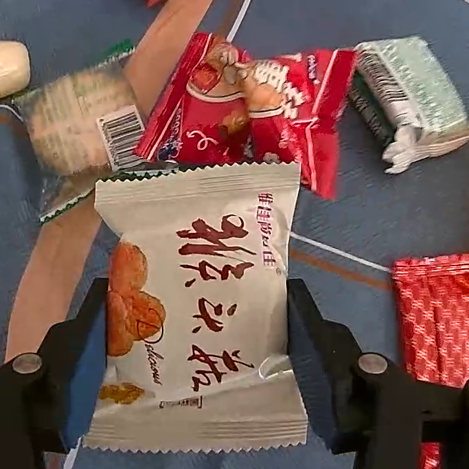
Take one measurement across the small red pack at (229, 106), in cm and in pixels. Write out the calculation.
Actual span ~ 7.3 cm
Opposite edges: (161, 95), (335, 123)
Span in the image = sqrt((335 - 161)**2 + (123 - 95)**2) = 176 px
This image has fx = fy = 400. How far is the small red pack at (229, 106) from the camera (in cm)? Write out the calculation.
Distance = focal length * actual span / span in the image = 400 * 7.3 / 176 = 16.6 cm
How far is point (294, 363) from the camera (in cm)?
9.7
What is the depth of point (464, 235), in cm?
16.6
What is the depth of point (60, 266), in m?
0.158
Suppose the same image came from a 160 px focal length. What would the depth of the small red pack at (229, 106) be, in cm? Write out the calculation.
Distance = focal length * actual span / span in the image = 160 * 7.3 / 176 = 6.6 cm
